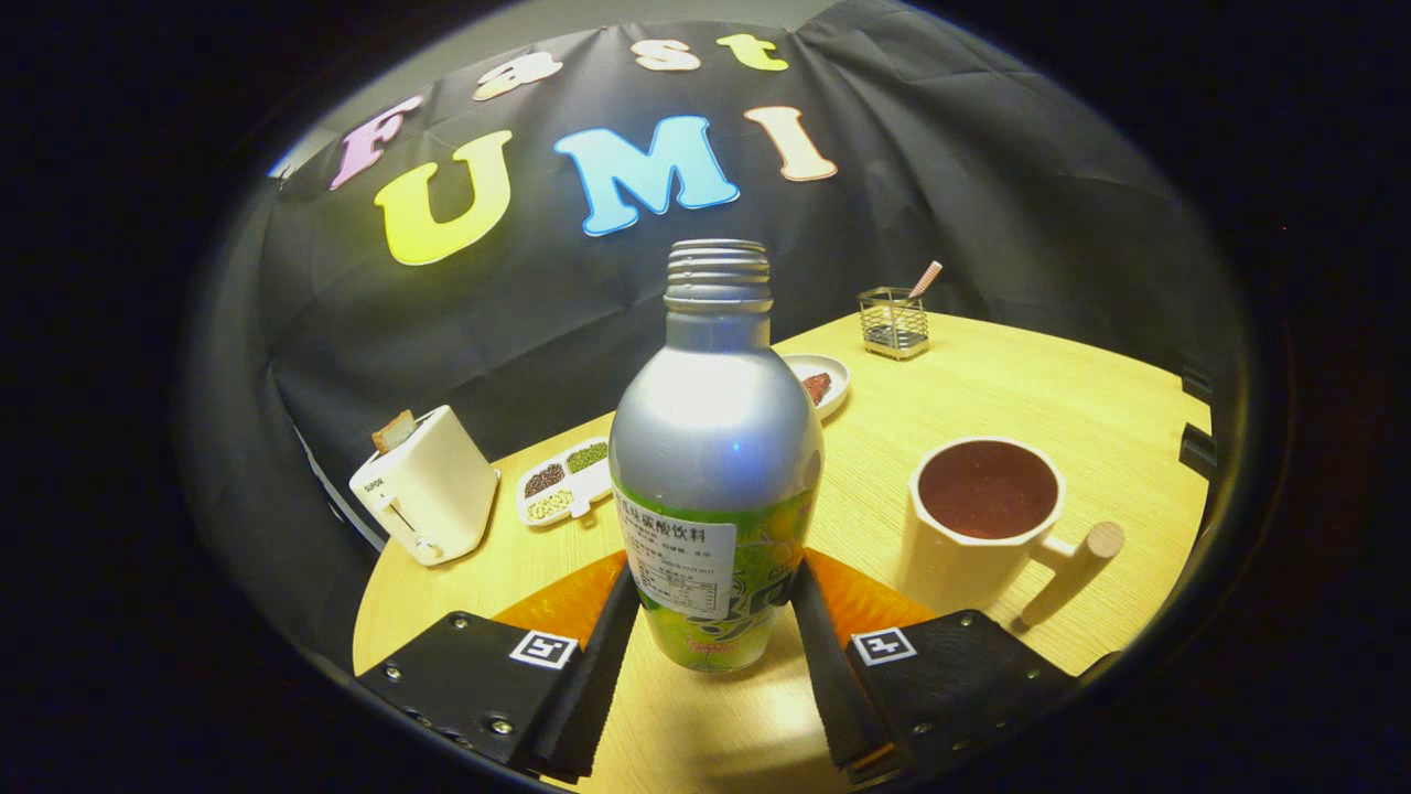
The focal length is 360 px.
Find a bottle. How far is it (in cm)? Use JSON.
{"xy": [718, 431], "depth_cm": 8.2}
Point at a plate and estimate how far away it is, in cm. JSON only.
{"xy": [806, 362], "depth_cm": 51.7}
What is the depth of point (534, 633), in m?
0.069
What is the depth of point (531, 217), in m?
0.495
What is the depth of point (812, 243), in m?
0.730
